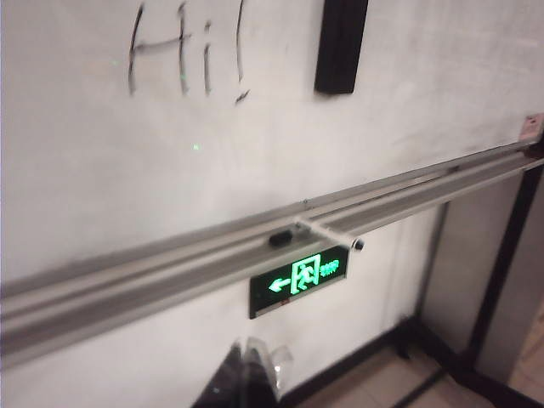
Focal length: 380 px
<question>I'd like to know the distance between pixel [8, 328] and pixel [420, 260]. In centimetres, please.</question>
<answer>133.4</answer>
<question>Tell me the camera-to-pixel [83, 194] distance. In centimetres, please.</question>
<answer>38.2</answer>
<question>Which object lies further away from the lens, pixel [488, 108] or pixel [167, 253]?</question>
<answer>pixel [488, 108]</answer>
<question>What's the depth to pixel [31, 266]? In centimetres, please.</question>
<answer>38.1</answer>
